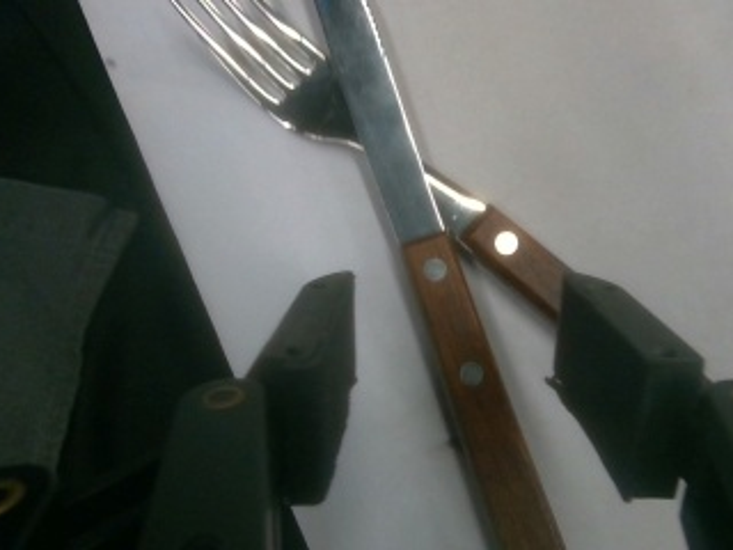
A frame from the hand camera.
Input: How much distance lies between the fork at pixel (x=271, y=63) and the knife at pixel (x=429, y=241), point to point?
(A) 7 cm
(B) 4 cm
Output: A
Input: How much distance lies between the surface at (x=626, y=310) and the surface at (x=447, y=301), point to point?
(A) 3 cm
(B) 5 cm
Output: B
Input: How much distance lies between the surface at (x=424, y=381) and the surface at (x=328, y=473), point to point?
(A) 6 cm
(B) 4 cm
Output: A
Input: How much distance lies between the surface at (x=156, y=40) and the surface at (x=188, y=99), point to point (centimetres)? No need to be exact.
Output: 2 cm
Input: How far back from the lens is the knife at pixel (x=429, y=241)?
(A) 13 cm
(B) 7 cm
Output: A
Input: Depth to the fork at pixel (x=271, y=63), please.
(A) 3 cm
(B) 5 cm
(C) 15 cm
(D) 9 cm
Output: C
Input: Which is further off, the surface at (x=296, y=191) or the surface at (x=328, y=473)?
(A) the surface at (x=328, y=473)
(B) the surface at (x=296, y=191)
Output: B
